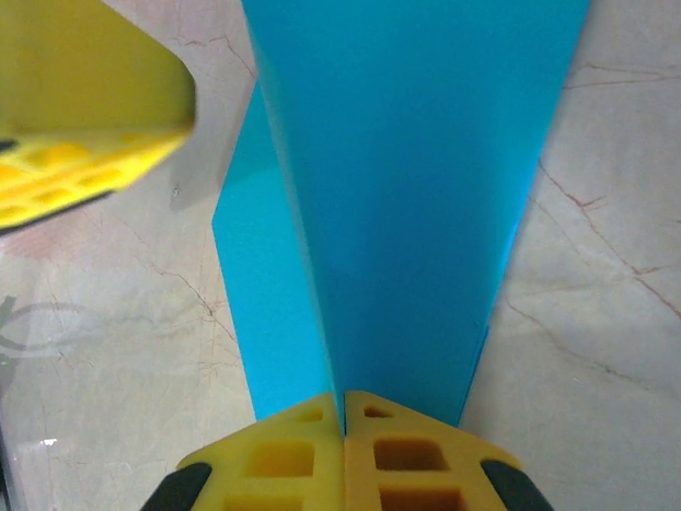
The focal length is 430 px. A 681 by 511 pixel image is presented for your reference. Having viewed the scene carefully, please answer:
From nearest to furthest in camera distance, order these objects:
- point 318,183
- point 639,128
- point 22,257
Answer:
point 639,128
point 318,183
point 22,257

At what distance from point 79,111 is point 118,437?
0.136m

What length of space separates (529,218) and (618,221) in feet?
0.048

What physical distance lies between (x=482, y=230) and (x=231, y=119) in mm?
101

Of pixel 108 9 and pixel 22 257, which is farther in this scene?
pixel 22 257

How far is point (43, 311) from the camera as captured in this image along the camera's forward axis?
231 millimetres

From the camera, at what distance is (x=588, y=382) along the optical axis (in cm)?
7.3

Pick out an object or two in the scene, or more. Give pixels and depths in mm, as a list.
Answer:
- paper [408, 175]: 98 mm

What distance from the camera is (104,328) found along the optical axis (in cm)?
18.4

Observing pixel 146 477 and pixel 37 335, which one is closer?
pixel 146 477

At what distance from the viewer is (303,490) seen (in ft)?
0.189

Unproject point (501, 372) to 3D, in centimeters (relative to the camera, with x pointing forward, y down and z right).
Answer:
(8.2, 2.2, 3.1)

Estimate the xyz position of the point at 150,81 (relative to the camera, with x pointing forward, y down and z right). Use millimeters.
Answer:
(87, -35, -39)

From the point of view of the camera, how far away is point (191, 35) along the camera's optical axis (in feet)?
0.581

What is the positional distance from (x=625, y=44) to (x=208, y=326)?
0.423ft

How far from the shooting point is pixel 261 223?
0.129 metres

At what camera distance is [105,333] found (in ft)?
0.599

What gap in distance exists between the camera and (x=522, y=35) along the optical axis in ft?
0.283
